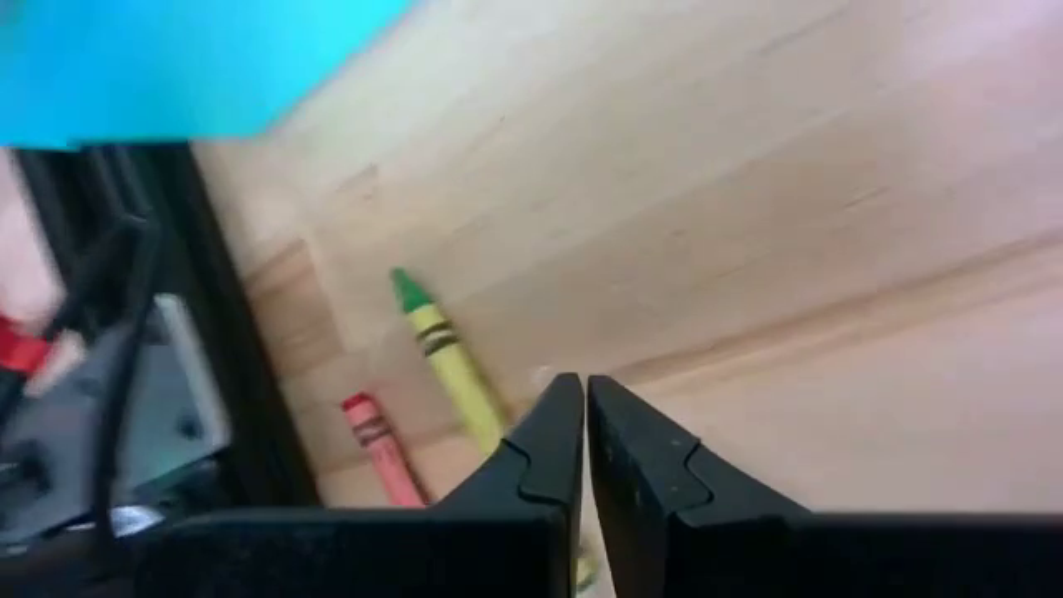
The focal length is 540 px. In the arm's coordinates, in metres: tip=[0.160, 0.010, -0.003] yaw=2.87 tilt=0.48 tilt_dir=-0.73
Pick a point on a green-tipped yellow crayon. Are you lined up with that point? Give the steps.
Green-tipped yellow crayon: at (434, 329)
Spot straight below the gripper: (609, 378)
Offset right in the image: about -0.048 m
Offset up in the image: about 0.007 m
Image right, in the arm's axes = (cos(yaw), sin(yaw)) = (cos(2.87), sin(2.87)) = (-0.963, 0.268)
Image up, in the arm's axes = (-sin(yaw), cos(yaw)) = (-0.268, -0.963)
Move = offset right * image right + offset up * image up = -0.048 * (-0.963, 0.268) + 0.007 * (-0.268, -0.963) = (0.044, -0.020) m
Goal = tip + move = (0.160, 0.010) + (0.044, -0.020) = (0.204, -0.010) m
Length of the move = sqrt(0.044^2 + (-0.020)^2) = 0.048 m
Lined up (within 0.02 m)? 0.048 >= 0.02, so no
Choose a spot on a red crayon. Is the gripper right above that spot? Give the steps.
Red crayon: at (367, 421)
Spot straight below the gripper: (609, 378)
Offset right in the image: about -0.074 m
Offset up in the image: about -0.023 m
Image right, in the arm's axes = (cos(yaw), sin(yaw)) = (cos(2.87), sin(2.87)) = (-0.963, 0.268)
Image up, in the arm's axes = (-sin(yaw), cos(yaw)) = (-0.268, -0.963)
Move = offset right * image right + offset up * image up = -0.074 * (-0.963, 0.268) + (-0.023) * (-0.268, -0.963) = (0.077, 0.002) m
Goal = tip + move = (0.160, 0.010) + (0.077, 0.002) = (0.237, 0.012) m
Length of the move = sqrt(0.077^2 + 0.002^2) = 0.077 m
Lined up (within 0.02 m)? 0.077 >= 0.02, so no
